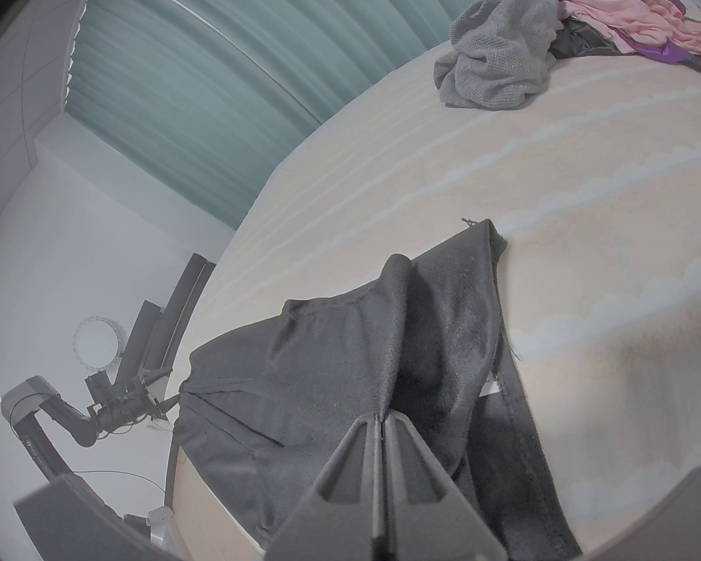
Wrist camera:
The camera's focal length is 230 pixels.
Depth order question: does the surface at (346, 137) come after the surface at (199, 230) going away from the camera? -> no
Is the surface at (491, 209) more than 0.056m from where the picture was taken? -> yes
Would you say the surface at (206, 112) sits under 0.59m away from the camera? -> no
